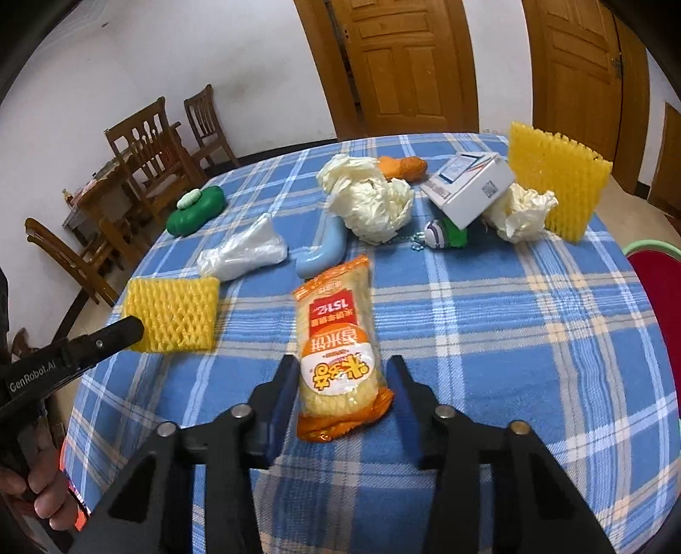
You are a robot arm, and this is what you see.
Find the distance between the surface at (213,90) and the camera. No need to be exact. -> Around 1459 mm
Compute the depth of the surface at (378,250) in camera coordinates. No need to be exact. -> Around 183 mm
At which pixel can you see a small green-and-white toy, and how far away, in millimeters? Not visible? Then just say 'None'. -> (445,237), 157 mm
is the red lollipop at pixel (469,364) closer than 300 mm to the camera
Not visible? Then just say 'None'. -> None
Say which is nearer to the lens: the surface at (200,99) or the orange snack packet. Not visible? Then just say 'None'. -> The orange snack packet
